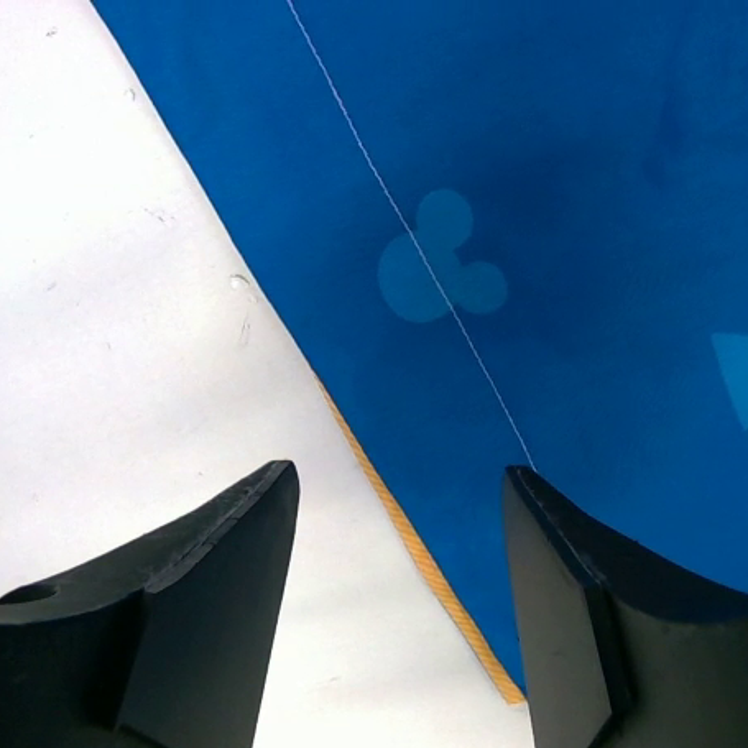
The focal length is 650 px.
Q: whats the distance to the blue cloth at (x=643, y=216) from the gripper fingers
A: Looks like 88 millimetres.
